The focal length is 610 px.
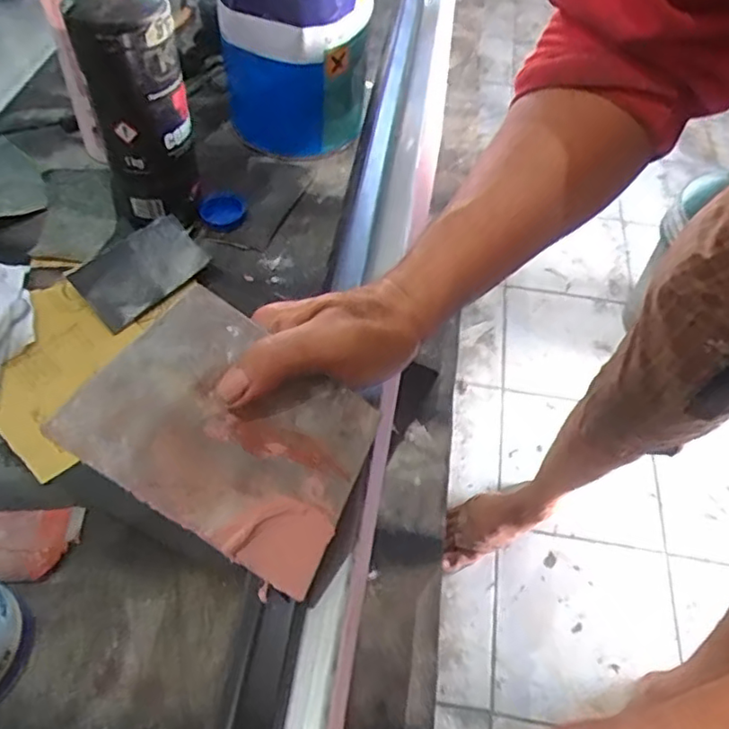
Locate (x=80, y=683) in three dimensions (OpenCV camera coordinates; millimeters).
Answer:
(-183, 206, 395)

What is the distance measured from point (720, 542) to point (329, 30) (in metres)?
1.06

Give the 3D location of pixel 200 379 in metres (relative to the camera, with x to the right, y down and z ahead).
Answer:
(-0.078, 0.007, 0.293)

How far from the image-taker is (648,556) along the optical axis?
1.10 m

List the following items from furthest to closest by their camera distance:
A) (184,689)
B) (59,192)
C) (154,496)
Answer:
1. (59,192)
2. (184,689)
3. (154,496)

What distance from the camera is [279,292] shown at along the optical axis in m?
0.60

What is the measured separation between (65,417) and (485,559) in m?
0.90

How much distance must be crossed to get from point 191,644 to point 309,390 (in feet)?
0.74

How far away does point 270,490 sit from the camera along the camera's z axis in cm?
29.5

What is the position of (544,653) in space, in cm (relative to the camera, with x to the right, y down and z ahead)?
(29.0, 46.5, 98.7)

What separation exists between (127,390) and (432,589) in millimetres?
258

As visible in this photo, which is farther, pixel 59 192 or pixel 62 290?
pixel 59 192

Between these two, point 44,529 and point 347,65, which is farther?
point 347,65

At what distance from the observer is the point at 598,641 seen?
3.268 feet

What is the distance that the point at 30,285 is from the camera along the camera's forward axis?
1.966 ft

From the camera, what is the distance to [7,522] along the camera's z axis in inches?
17.46

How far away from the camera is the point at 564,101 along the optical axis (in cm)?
34.6

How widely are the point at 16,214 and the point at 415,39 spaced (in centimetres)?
47.2

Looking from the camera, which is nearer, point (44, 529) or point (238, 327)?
point (238, 327)

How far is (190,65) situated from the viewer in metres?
0.82

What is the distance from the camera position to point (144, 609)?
421 mm

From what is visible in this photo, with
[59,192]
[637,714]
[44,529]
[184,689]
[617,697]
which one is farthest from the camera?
[617,697]

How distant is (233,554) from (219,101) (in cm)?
68.2
